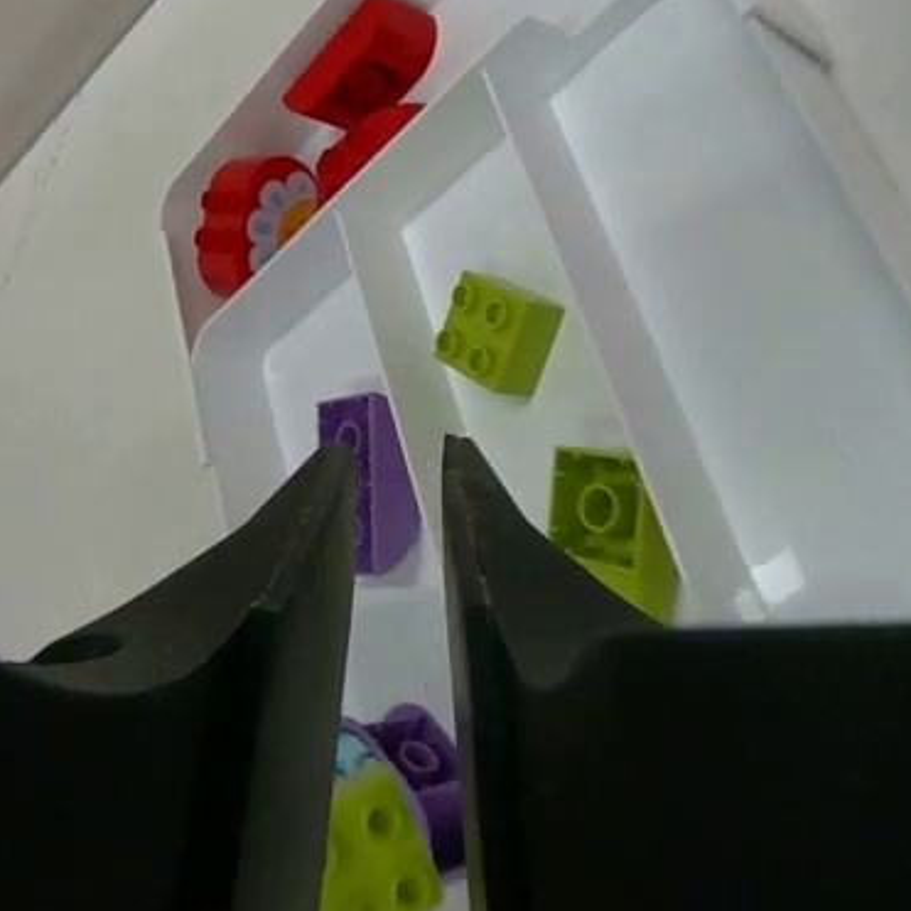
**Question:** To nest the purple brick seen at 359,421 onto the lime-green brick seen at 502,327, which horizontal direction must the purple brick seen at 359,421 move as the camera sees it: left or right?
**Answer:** Right

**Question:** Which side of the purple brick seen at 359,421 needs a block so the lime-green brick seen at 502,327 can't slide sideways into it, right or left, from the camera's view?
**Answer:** Right

